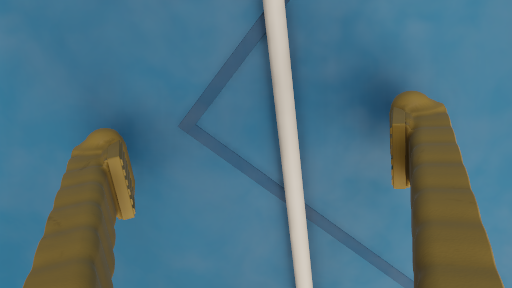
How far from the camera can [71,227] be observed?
140 millimetres

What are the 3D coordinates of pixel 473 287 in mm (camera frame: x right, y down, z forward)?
(46, 30, 89)

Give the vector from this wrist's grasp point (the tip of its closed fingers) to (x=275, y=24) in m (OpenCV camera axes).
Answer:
(0.009, -0.065, -0.006)

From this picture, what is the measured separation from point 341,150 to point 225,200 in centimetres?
8.2

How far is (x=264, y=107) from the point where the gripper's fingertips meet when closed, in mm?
32

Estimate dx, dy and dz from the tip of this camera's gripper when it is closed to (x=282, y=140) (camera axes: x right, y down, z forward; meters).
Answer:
(0.015, -0.002, 0.018)

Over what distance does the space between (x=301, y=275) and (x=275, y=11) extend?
17.1cm

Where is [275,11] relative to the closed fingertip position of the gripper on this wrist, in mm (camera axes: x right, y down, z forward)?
(9, -71, -8)

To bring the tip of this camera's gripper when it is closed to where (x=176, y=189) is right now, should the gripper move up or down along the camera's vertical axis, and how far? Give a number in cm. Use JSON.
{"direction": "down", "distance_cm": 3.0}

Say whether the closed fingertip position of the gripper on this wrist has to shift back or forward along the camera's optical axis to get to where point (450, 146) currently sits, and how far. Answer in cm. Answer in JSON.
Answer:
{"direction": "back", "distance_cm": 7.3}

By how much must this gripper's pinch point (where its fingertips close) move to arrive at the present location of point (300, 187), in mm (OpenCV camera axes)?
(27, 27, 29)

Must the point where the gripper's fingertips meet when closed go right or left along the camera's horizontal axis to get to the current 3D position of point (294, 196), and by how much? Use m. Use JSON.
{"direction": "right", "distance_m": 0.023}

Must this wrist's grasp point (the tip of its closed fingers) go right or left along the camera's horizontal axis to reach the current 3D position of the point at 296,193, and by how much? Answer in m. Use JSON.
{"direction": "right", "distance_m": 0.024}

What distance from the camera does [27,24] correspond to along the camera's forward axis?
24.2 centimetres

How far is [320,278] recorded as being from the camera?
0.298 m

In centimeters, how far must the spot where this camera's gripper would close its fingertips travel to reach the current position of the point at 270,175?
4.4

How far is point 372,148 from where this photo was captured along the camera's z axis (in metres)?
0.264

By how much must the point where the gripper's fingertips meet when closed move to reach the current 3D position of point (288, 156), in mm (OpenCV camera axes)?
(18, 7, 20)

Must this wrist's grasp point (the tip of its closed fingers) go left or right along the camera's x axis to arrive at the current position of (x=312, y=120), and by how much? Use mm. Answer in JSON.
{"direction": "right", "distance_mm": 33}
